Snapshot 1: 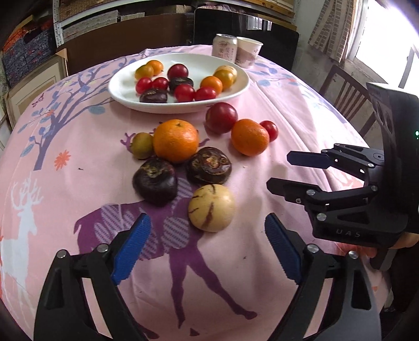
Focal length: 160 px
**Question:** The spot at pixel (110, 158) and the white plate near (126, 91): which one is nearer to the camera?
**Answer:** The spot at pixel (110, 158).

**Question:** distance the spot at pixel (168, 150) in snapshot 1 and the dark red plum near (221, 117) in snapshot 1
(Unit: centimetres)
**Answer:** 7.4 cm.

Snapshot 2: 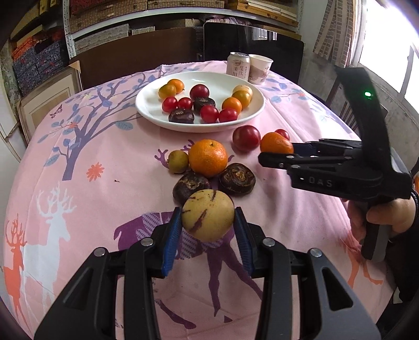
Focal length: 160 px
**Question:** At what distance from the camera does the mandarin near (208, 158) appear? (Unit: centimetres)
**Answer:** 17.5 cm.

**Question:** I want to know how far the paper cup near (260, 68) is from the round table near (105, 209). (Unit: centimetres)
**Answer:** 47.4 cm.

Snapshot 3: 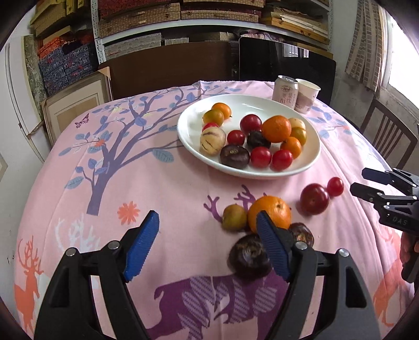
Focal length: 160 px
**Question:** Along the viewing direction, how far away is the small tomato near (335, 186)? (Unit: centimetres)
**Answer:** 18.2 cm.

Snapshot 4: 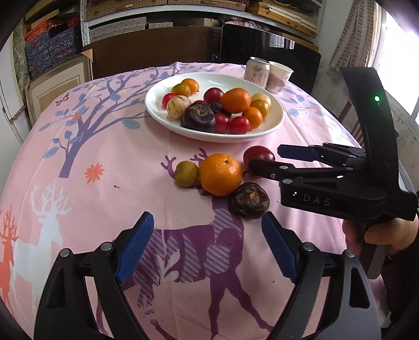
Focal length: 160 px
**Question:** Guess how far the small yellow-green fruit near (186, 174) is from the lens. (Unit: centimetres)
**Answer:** 17.0 cm.

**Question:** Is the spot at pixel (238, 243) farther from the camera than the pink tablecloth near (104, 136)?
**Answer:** No.

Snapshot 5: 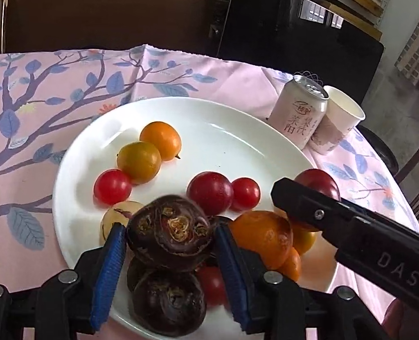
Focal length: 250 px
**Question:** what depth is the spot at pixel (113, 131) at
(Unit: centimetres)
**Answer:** 22.9 cm.

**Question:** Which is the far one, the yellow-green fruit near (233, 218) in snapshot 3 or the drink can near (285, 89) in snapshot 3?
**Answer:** The drink can.

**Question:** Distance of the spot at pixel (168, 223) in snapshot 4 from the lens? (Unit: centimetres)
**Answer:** 15.7 cm.

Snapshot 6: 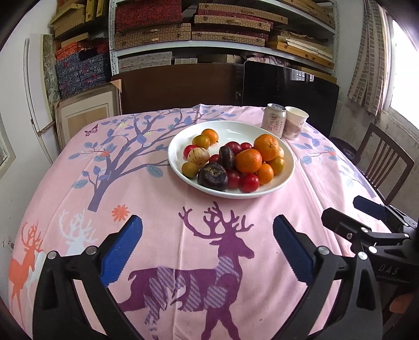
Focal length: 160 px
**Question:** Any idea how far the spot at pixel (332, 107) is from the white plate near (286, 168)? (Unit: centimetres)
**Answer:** 138.8 cm.

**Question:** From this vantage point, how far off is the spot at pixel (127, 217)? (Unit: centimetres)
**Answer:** 22.3 cm.

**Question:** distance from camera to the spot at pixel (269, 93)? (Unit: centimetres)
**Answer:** 99.5 cm.

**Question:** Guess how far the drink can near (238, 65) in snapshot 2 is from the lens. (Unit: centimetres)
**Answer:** 35.0 cm.

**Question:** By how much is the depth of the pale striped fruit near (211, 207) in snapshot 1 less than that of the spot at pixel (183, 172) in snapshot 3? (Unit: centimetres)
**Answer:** 11.1 cm.

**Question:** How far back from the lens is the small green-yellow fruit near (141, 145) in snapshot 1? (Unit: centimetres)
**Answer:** 15.4 cm.

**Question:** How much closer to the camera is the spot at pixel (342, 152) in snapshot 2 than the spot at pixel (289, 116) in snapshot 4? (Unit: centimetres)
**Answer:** 17.7 cm.

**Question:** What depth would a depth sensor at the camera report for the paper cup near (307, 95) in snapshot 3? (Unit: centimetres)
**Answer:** 32.0 cm.

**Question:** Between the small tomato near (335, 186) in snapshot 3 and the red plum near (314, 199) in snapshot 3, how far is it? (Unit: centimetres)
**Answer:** 6.6 cm.

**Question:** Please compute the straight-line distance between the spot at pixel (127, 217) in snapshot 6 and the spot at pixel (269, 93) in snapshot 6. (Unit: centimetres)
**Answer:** 115.3 cm.

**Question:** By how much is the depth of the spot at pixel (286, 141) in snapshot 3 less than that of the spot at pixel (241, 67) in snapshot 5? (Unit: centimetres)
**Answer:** 25.2 cm.

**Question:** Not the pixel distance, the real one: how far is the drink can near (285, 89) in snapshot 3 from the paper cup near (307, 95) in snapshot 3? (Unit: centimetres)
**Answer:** 7.1 cm.

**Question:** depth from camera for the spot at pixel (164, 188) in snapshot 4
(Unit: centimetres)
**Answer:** 18.0 cm.

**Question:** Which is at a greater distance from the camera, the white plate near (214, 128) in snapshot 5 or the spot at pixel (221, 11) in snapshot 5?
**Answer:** The spot at pixel (221, 11) in snapshot 5.

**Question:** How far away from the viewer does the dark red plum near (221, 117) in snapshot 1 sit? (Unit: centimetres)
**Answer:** 17.6 cm.

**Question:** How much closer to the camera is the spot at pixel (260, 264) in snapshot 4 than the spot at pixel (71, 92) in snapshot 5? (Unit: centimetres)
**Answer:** 14.7 cm.

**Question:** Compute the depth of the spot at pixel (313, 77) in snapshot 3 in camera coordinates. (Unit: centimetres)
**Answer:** 94.2 cm.

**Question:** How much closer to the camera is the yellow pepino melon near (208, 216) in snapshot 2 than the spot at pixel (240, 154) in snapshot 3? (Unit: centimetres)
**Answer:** 11.0 cm.

